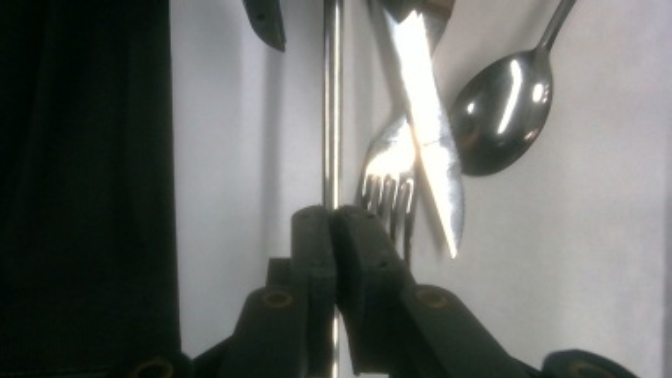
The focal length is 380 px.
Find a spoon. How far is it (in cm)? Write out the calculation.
Pixel: (500, 109)
Opposite edges: (495, 62), (548, 115)
Size in pixels = sqrt((548 - 495)**2 + (115 - 62)**2) = 75 px
Physical size ~ 3.0 cm
Distance = focal length * physical size / size in pixels = 380 * 3.0 / 75 = 15.2 cm
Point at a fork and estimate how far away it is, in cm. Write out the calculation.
Pixel: (387, 190)
Opposite edges: (359, 190), (416, 190)
Size in pixels = 416 - 359 = 57 px
Physical size ~ 2.3 cm
Distance = focal length * physical size / size in pixels = 380 * 2.3 / 57 = 15.3 cm
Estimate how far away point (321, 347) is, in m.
0.074
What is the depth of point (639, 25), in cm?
16.8
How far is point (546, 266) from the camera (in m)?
0.167
